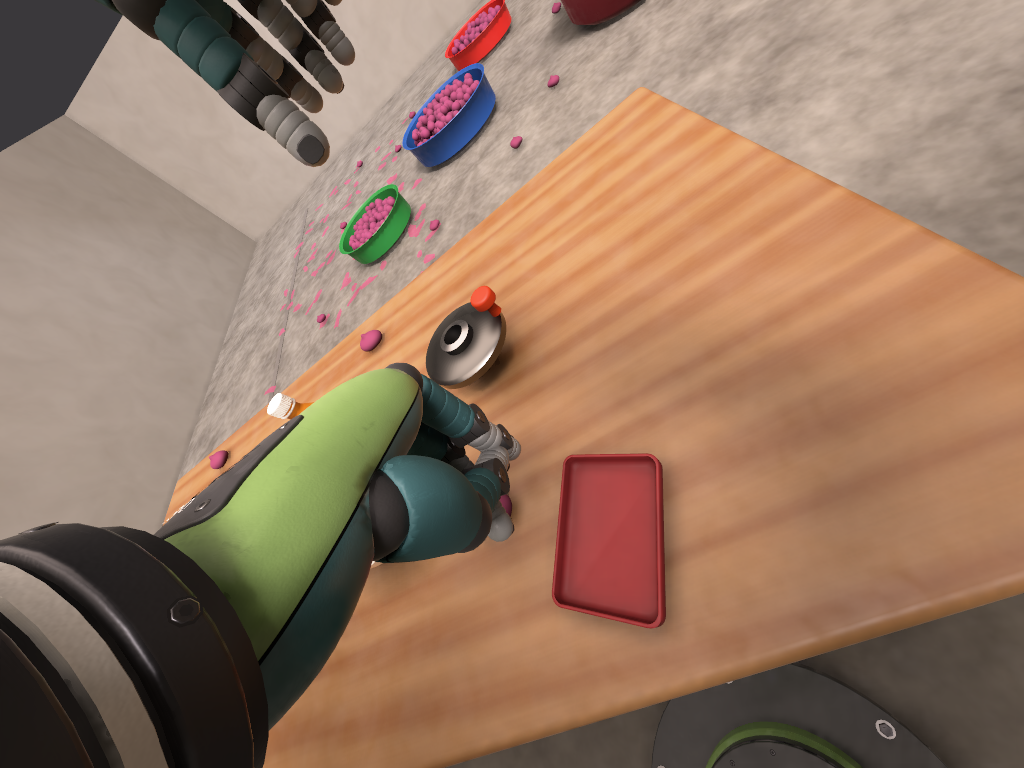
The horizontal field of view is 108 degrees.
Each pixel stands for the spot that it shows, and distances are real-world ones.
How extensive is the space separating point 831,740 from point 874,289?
2.896ft

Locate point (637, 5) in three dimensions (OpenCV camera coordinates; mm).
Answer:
(798, -2406, 2360)

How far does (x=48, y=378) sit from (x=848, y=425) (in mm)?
4853

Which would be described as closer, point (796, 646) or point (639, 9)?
point (796, 646)

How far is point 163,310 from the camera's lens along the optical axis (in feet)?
13.499

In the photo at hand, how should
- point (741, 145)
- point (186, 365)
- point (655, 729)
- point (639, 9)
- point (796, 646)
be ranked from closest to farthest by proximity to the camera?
point (796, 646) < point (741, 145) < point (655, 729) < point (639, 9) < point (186, 365)

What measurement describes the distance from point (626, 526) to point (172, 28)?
376mm

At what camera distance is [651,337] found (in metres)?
0.387

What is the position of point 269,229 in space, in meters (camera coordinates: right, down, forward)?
(-3.862, -2.461, 5.913)

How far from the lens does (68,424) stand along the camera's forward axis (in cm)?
295.9

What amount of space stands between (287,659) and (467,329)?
390 millimetres

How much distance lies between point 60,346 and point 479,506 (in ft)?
16.234

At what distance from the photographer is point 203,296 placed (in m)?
4.637

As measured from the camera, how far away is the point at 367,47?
4681 mm

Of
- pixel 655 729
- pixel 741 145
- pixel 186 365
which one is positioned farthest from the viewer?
pixel 186 365

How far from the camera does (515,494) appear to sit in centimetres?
39.8

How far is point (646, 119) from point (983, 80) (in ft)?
4.408

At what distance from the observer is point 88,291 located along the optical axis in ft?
11.815

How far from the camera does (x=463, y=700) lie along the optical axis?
13.25 inches

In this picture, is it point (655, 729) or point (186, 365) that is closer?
point (655, 729)

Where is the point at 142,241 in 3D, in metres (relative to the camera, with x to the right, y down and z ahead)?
(-4.342, -1.675, 4.363)

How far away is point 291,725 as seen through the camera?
43.3 centimetres

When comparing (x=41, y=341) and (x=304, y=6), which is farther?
(x=41, y=341)
